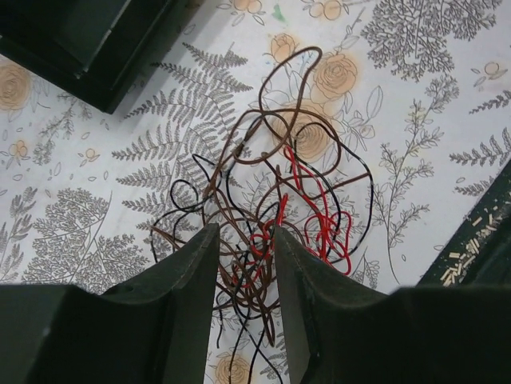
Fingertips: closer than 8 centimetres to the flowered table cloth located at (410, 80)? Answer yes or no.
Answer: no
